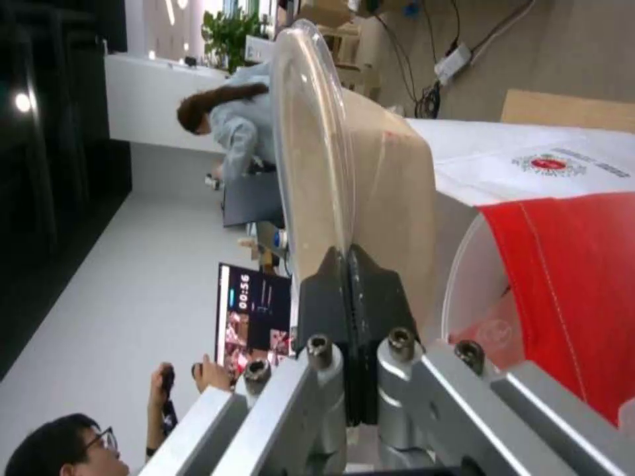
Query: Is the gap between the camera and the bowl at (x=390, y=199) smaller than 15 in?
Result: Yes.
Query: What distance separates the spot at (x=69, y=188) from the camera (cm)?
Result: 448.9 cm.
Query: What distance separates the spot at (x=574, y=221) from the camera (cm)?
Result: 16.5 cm.
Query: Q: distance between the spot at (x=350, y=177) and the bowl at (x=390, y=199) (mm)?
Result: 28 mm.
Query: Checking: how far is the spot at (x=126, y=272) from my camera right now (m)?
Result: 4.225 m.
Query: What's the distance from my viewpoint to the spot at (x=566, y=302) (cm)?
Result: 14.9 cm.
